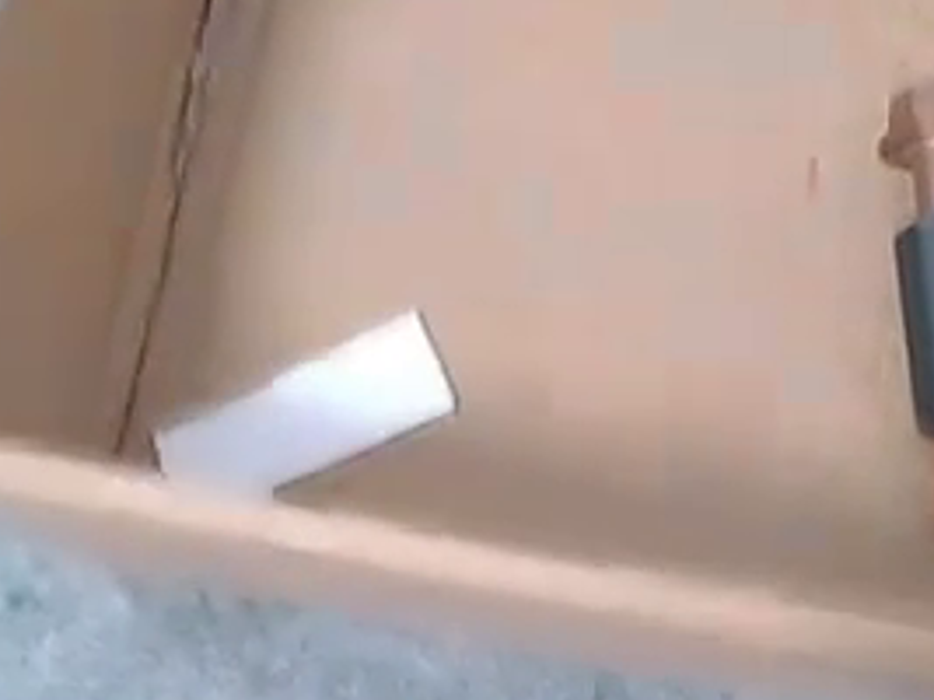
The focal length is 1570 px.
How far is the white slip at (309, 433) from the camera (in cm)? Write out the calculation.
Physical span ≈ 1.8 cm
Opposite edges: (282, 373), (325, 469)
Span in pixels = √((325 - 282)² + (469 - 373)²) = 105 px
Depth = focal length × physical span / span in pixels = 1570 × 1.8 / 105 = 26.9 cm
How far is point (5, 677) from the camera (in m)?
0.266
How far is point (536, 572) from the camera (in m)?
0.196
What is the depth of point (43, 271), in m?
0.237
